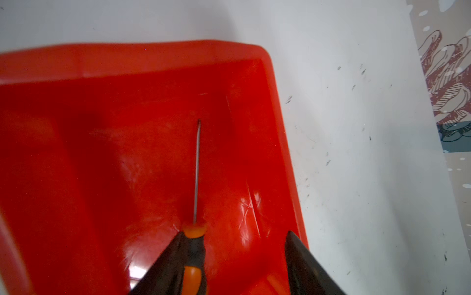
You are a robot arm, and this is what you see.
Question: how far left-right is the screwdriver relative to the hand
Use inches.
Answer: Left by 1.0 inches

